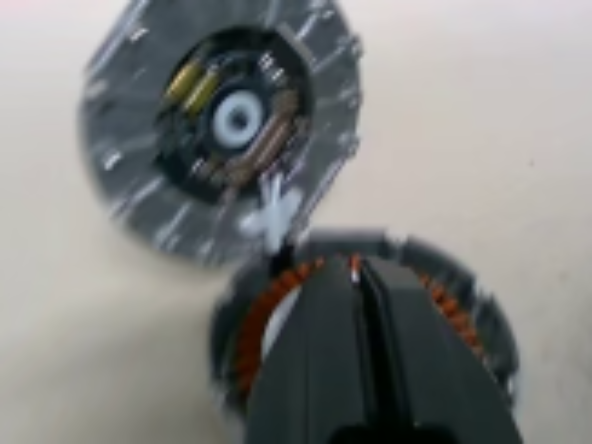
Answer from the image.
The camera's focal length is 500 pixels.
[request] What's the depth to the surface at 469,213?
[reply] around 23.2 cm
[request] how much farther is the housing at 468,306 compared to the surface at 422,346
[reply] around 9.7 cm
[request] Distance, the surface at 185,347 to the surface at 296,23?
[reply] around 11.6 cm
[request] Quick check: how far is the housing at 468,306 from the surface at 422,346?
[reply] around 10.6 cm
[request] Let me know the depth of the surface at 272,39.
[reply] around 14.8 cm
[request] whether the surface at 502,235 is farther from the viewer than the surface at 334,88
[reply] yep
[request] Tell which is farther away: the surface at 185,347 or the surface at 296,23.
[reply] the surface at 185,347
